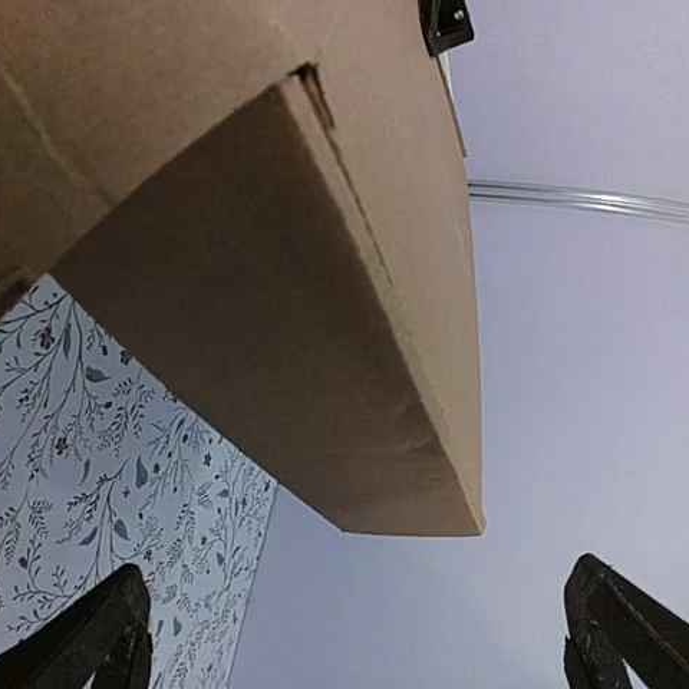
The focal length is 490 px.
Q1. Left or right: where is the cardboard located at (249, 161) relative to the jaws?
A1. Left.

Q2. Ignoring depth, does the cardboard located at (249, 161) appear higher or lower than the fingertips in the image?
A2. Higher.

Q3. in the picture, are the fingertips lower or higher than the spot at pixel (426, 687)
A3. Higher.

